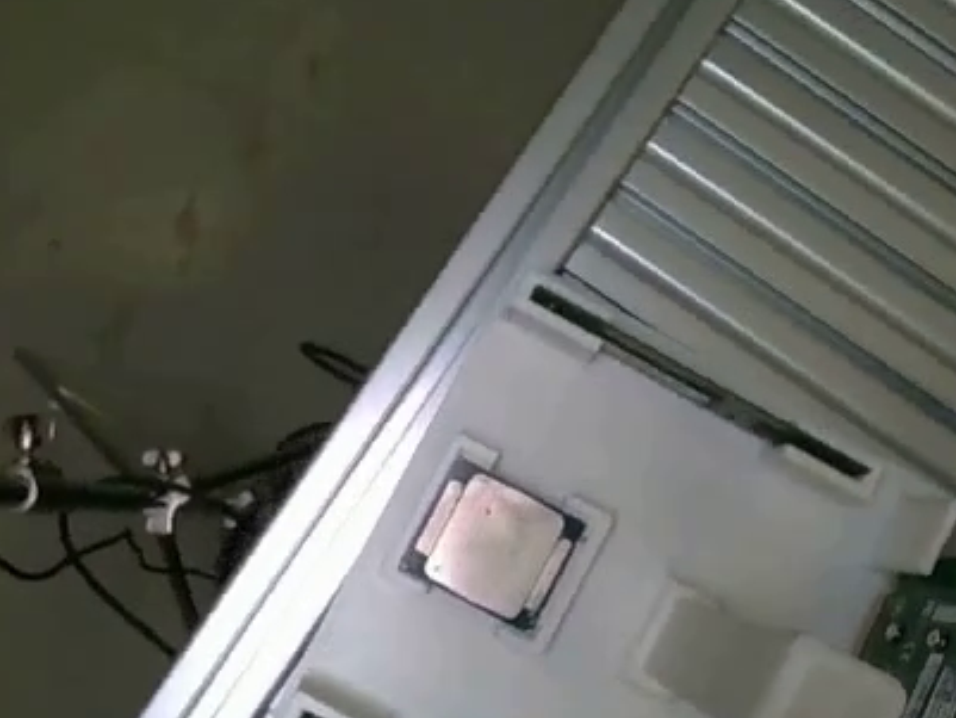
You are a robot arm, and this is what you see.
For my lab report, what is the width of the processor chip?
I'd put it at 50 mm.
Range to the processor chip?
I'd say 329 mm.
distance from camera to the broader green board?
299 mm.
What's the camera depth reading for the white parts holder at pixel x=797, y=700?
The depth is 202 mm.
